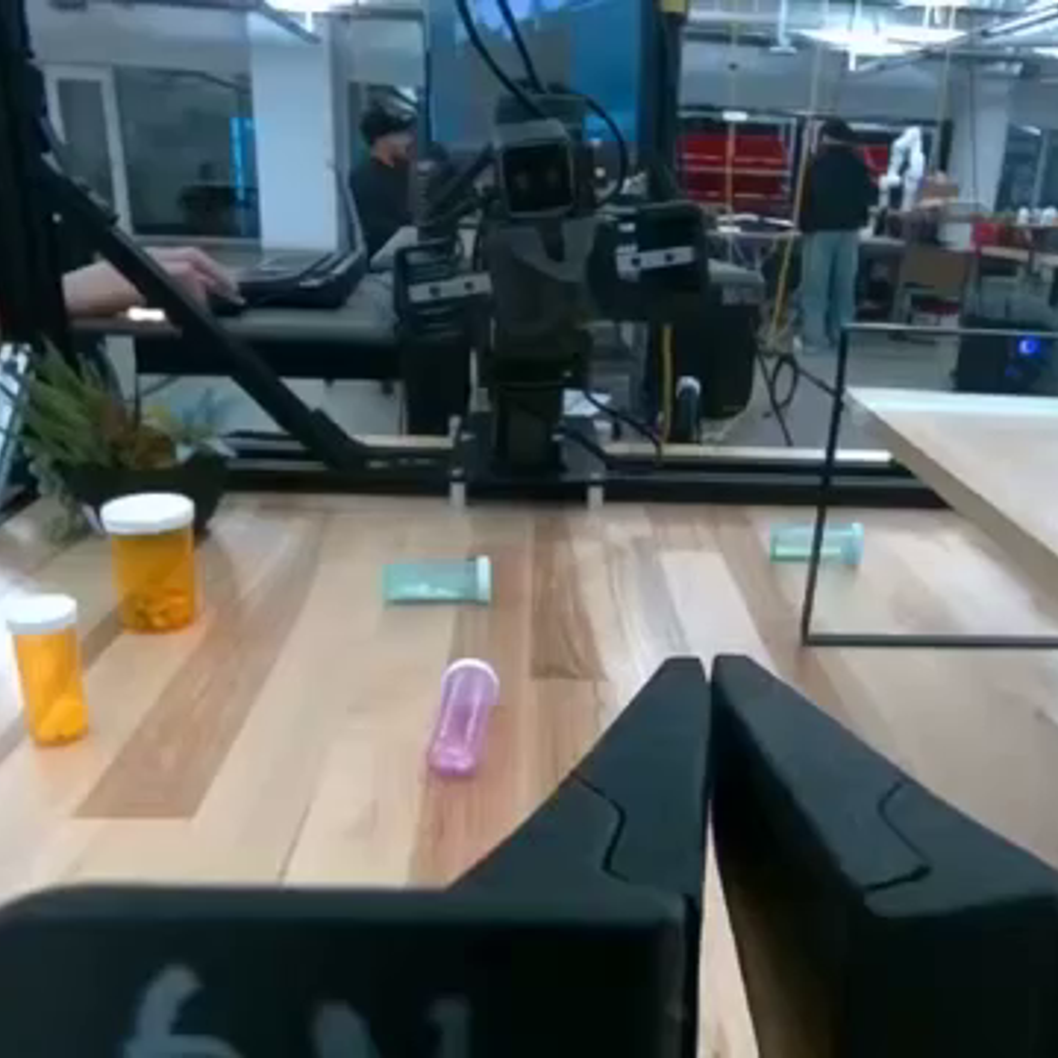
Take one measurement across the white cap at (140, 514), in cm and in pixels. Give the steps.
True size ≈ 4.5 cm
Edge pixels: (101, 514), (192, 514)
Size in the image = 192 − 101 = 91 px
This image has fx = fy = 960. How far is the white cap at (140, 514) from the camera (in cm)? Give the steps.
Depth = focal length × true size / size in the image = 960 × 4.5 / 91 = 47.5 cm
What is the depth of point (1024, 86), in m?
4.016
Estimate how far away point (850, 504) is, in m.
0.783
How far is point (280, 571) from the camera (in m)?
0.600
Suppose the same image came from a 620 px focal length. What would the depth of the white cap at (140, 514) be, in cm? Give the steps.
Depth = focal length × true size / size in the image = 620 × 4.5 / 91 = 30.7 cm
